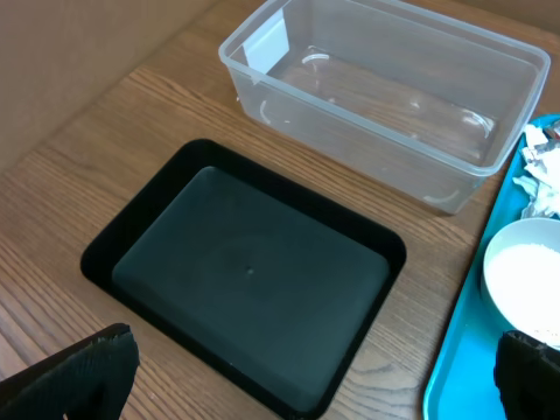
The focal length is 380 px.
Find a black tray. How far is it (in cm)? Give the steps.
Position in the image: (254, 268)
Endpoints: (123, 209), (363, 337)
Span in pixels = √((363 - 123)² + (337 - 209)²) = 272 px
Real span ≈ 27.2 cm
Distance from the camera = focal length · real span / span in pixels = 380 · 27.2 / 272 = 38.0 cm
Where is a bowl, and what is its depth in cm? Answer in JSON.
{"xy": [547, 232], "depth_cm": 36.0}
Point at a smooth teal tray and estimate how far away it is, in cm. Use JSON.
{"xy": [462, 397], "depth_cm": 32.5}
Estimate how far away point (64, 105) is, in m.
0.487
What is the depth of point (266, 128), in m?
0.482
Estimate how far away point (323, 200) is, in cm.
39.2
